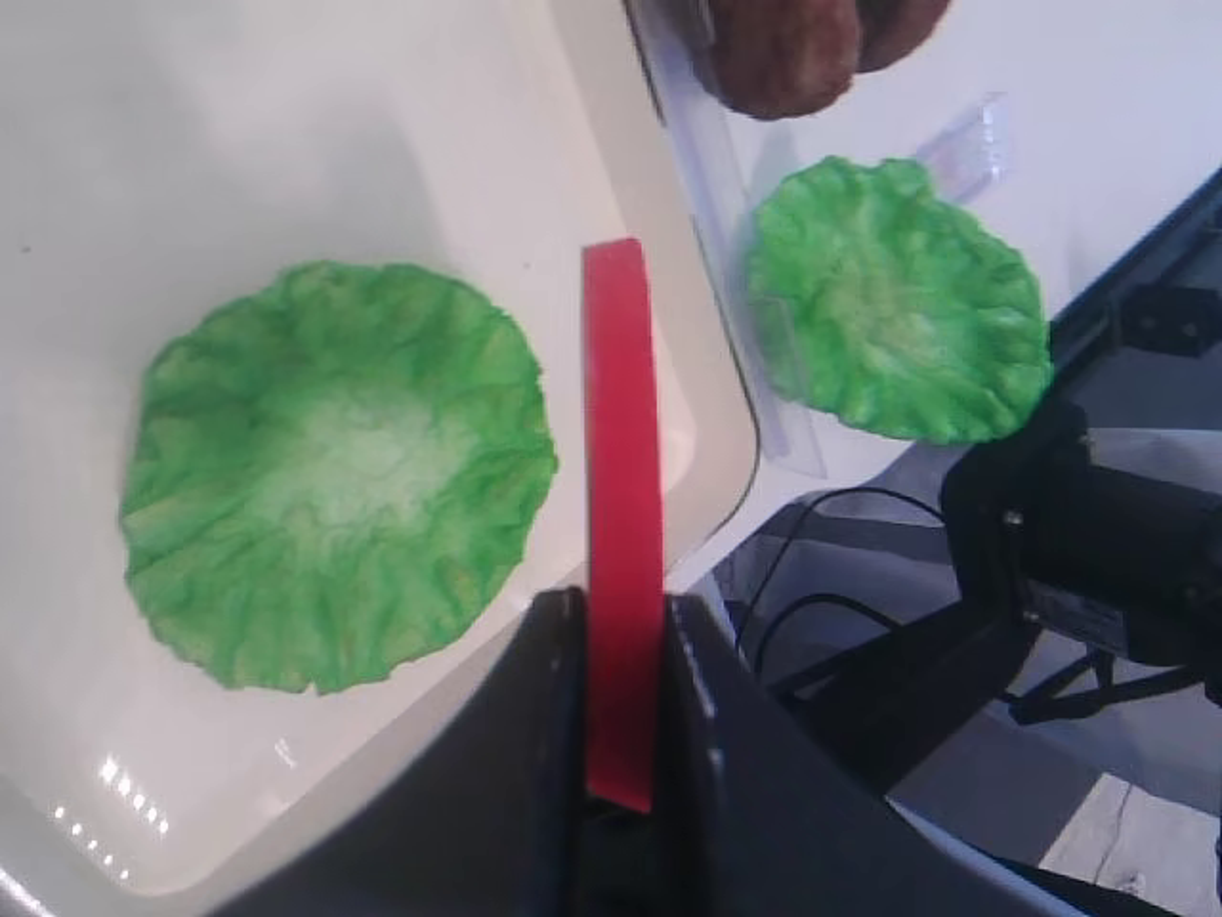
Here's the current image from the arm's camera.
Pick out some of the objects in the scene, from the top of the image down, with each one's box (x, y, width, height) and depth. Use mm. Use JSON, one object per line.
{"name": "white tray", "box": [0, 0, 754, 913], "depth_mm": 229}
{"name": "brown meat patty", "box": [705, 0, 158, 120], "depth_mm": 274}
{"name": "clear plastic piece", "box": [628, 0, 199, 478], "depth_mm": 333}
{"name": "clear plastic piece", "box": [913, 94, 99, 110], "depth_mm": 431}
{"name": "green lettuce leaf", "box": [748, 157, 304, 286], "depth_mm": 344}
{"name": "green lettuce leaf", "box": [120, 262, 438, 431], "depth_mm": 253}

